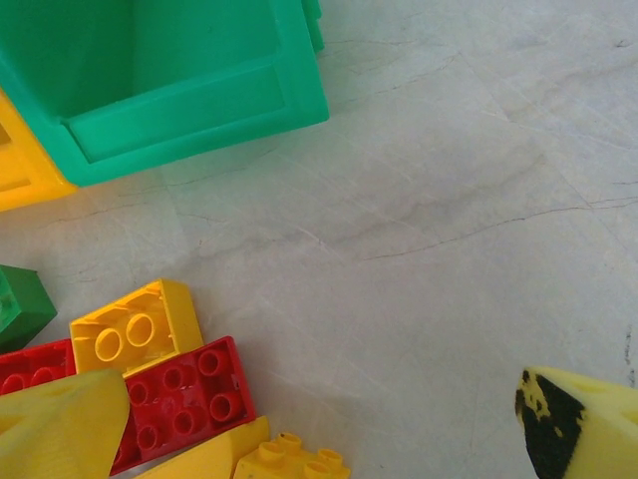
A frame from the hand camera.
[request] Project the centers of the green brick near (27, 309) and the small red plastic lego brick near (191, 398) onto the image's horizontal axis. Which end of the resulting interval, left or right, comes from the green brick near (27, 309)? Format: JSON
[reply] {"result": "left"}
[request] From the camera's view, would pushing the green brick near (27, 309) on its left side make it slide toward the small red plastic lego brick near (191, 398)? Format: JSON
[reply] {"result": "yes"}
